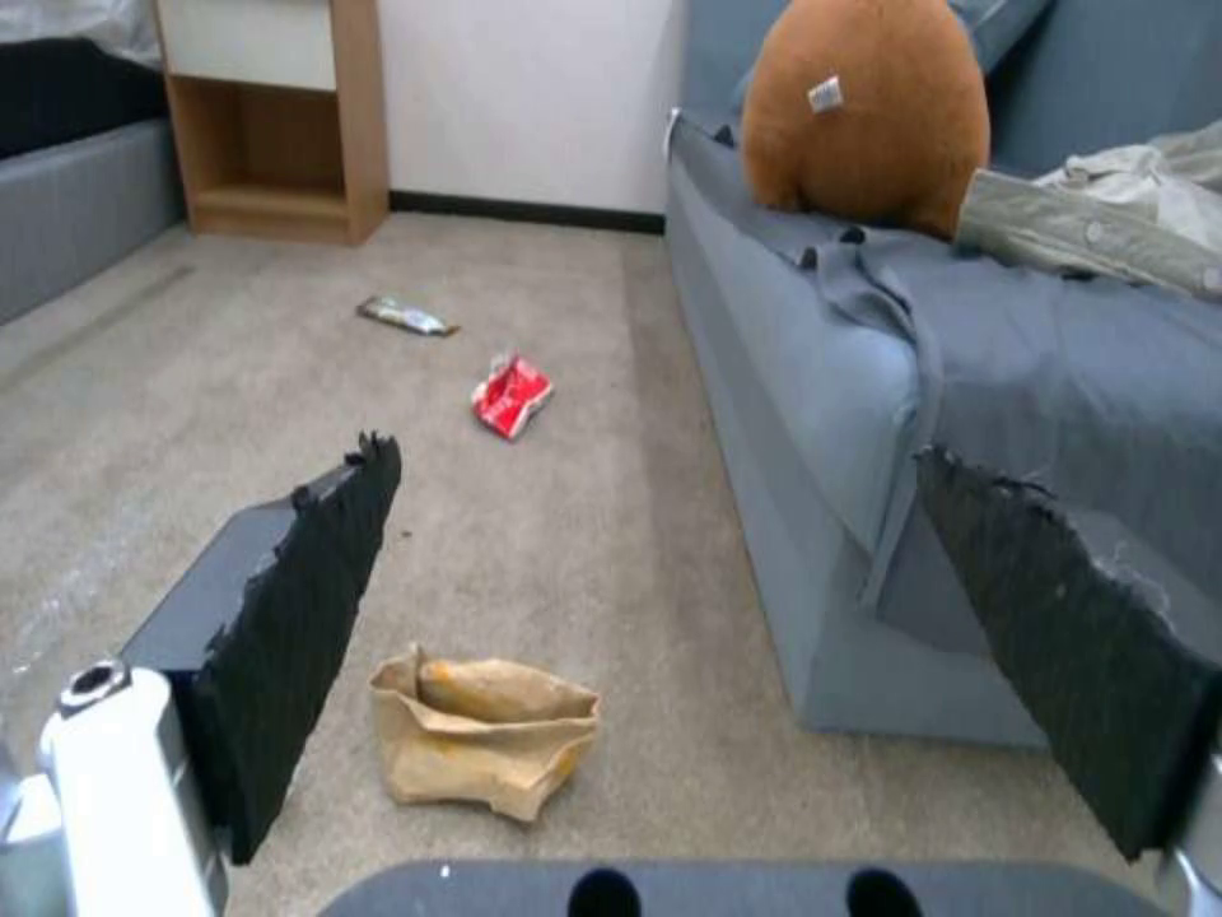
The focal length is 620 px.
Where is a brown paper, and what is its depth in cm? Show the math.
Location: (483, 734)
Opposite edges: (372, 719), (586, 753)
Apparent size = √((586 − 372)² + (753 − 719)²) = 217 px
Actual size ≈ 17.8 cm
Depth = focal length × actual size ÷ apparent size = 620 × 17.8 ÷ 217 = 50.9 cm
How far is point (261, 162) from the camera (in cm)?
175.3
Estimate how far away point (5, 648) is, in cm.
58.8
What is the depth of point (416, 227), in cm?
174.1
